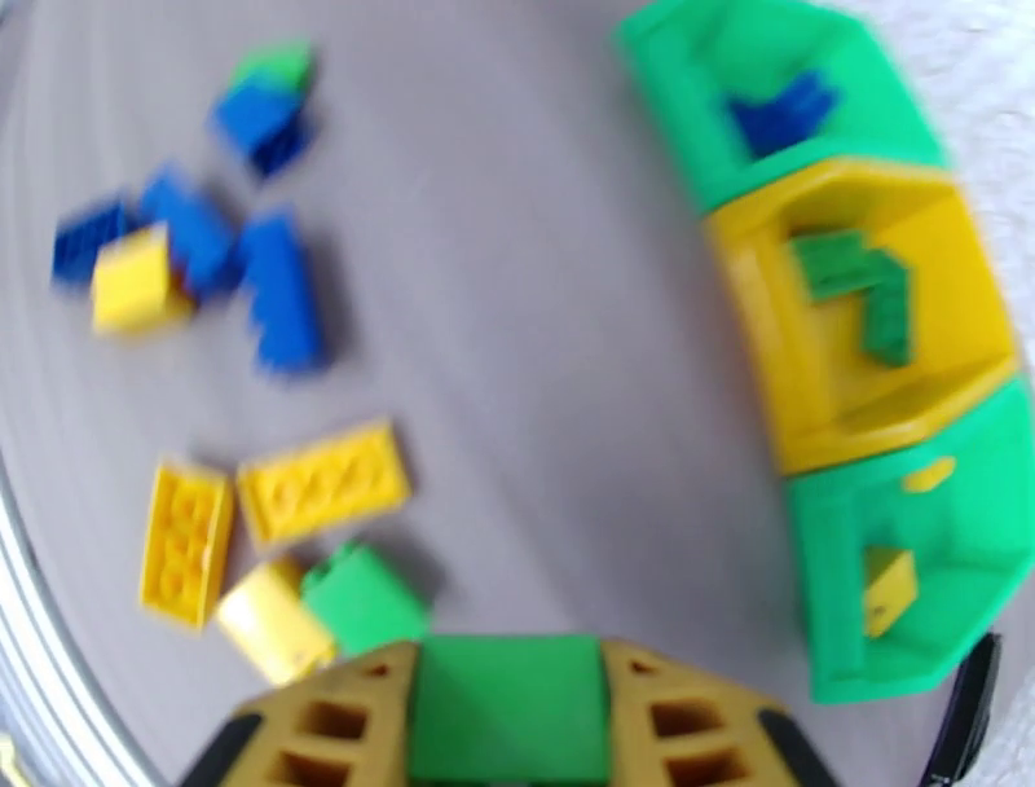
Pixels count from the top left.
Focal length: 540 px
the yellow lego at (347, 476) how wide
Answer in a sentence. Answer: The physical width of the yellow lego at (347, 476) comes out to 1.2 inches.
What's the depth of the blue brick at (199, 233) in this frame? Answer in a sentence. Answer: From the lens, the blue brick at (199, 233) is about 7.2 inches away.
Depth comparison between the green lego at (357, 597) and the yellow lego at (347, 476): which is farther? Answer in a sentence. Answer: Between the green lego at (357, 597) and the yellow lego at (347, 476), the object deeper in the scene is the yellow lego.
